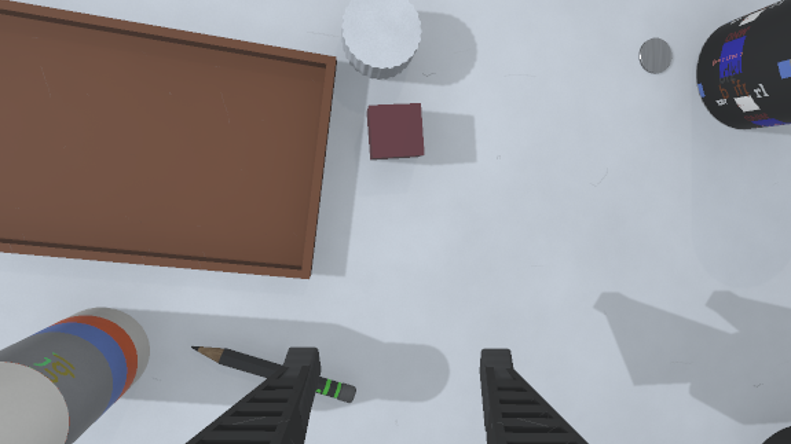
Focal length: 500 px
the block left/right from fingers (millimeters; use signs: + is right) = -10
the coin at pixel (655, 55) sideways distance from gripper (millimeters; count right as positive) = +139
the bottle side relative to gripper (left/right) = left
